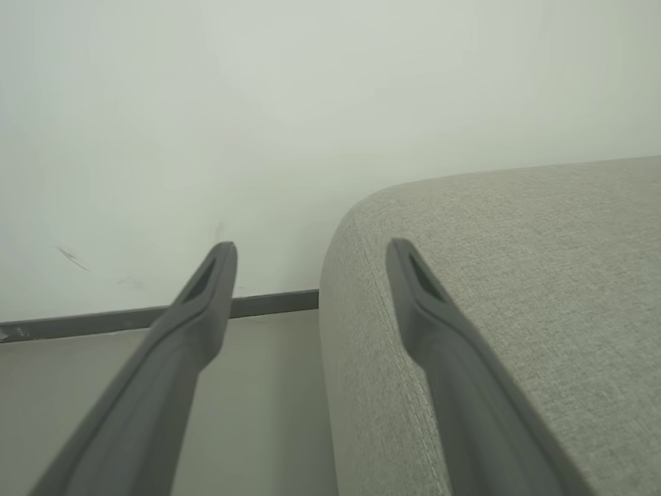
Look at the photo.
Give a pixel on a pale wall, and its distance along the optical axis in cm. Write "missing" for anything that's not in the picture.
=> [184, 118], 54.9 centimeters
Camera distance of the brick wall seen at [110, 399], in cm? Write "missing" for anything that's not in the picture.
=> missing
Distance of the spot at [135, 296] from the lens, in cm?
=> 70.0 centimeters or so.
